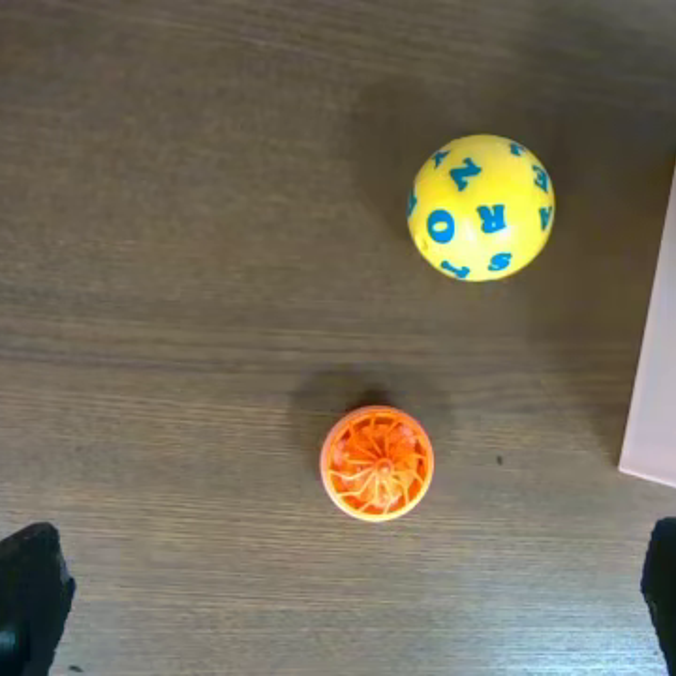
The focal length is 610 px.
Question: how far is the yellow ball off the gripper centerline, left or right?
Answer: 4.9 cm to the right

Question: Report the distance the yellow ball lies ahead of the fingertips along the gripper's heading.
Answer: 18.0 cm

